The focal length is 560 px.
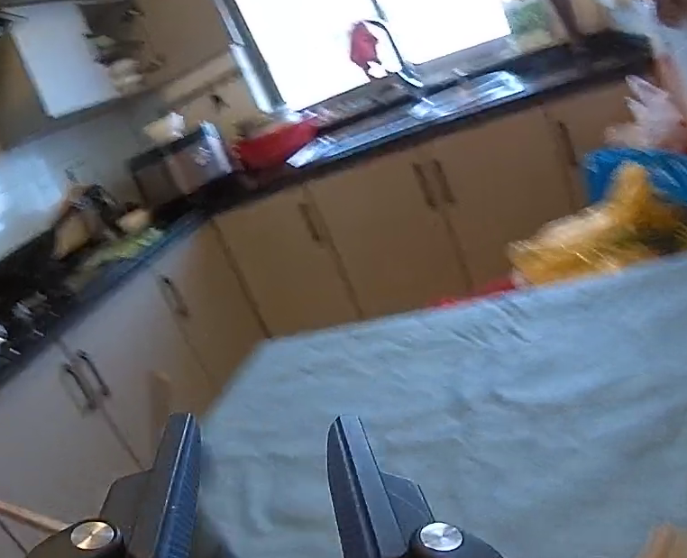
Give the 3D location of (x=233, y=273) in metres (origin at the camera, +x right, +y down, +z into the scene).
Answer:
(-0.365, -0.018, 1.810)

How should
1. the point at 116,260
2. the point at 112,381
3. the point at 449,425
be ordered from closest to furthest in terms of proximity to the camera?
the point at 449,425
the point at 112,381
the point at 116,260

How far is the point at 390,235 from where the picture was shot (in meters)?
1.63

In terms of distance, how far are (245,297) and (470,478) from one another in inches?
60.30

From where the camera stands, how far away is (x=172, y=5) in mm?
1981

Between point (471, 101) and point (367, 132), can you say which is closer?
point (471, 101)

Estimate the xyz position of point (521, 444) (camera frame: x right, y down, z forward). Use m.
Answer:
(0.140, 0.125, 0.399)

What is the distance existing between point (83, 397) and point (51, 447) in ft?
0.49

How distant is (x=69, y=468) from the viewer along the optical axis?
1.06 meters

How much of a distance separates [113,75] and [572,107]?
1.62m

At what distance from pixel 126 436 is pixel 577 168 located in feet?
4.45

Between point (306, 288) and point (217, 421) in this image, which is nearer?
point (217, 421)

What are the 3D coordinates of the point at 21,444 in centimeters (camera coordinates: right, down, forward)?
(-65.1, 34.5, 95.9)

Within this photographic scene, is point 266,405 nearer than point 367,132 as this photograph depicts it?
Yes

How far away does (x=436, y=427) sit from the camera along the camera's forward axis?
1.503ft

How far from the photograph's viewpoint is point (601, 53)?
1417 mm

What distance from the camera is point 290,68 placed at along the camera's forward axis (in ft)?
7.07

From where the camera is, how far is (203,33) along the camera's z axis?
6.621ft

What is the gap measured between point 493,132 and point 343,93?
908 millimetres

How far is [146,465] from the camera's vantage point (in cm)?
127.3

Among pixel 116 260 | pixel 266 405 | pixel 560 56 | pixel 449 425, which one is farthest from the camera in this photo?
pixel 560 56

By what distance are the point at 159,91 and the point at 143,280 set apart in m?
1.14

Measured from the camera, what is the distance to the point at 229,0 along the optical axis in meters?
2.03
